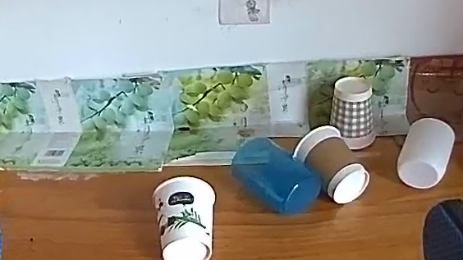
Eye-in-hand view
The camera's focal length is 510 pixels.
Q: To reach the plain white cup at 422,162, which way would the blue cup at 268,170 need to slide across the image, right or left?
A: right
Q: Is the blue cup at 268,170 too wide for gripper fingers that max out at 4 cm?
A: yes
